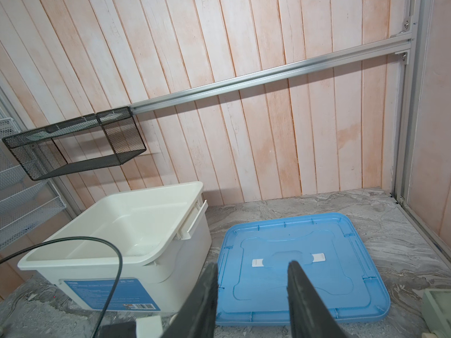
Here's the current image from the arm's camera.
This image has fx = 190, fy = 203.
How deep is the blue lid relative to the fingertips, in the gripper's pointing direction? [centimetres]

roughly 27.5 centimetres

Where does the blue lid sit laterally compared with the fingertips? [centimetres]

right: 16.5 centimetres

